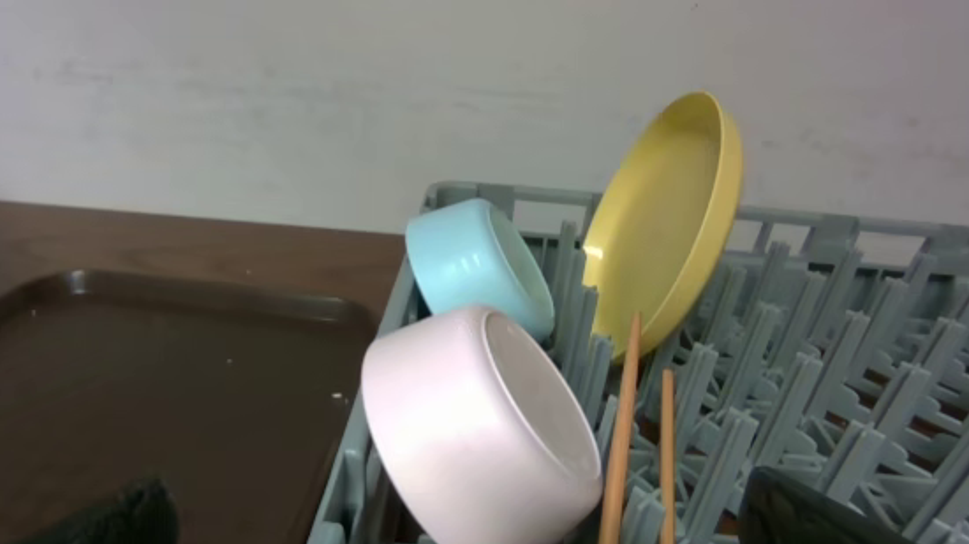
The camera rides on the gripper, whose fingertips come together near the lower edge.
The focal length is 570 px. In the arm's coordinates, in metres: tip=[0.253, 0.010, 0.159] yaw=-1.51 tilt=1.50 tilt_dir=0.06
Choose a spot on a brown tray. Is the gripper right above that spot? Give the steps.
Brown tray: at (117, 377)
Spot straight below the gripper: below the picture
Gap right in the picture ≈ -0.217 m
Gap up in the picture ≈ 0.244 m
Picture right, in the arm's axes = (cos(yaw), sin(yaw)) = (cos(-1.51), sin(-1.51)) = (0.061, -0.998)
Picture up, in the arm's axes = (-sin(yaw), cos(yaw)) = (0.998, 0.061)
Move = gap right × picture right + gap up × picture up = -0.217 × (0.061, -0.998) + 0.244 × (0.998, 0.061) = (0.230, 0.231) m
Goal = tip + move = (0.253, 0.010) + (0.230, 0.231) = (0.483, 0.241) m
Distance to move = √(0.230² + 0.231²) = 0.326 m
Lined up (within 0.02 m)? 0.326 ≥ 0.02, so no
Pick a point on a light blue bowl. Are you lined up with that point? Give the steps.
Light blue bowl: at (473, 261)
Spot straight below the gripper: below the picture
Gap right in the picture ≈ 0.015 m
Gap up in the picture ≈ 0.229 m
Picture right, in the arm's axes = (cos(yaw), sin(yaw)) = (cos(-1.51), sin(-1.51)) = (0.061, -0.998)
Picture up, in the arm's axes = (-sin(yaw), cos(yaw)) = (0.998, 0.061)
Move = gap right × picture right + gap up × picture up = 0.015 × (0.061, -0.998) + 0.229 × (0.998, 0.061) = (0.229, -0.001) m
Goal = tip + move = (0.253, 0.010) + (0.229, -0.001) = (0.482, 0.009) m
Distance to move = √(0.229² + (-0.001)²) = 0.229 m
Lined up (within 0.02 m)? 0.229 ≥ 0.02, so no
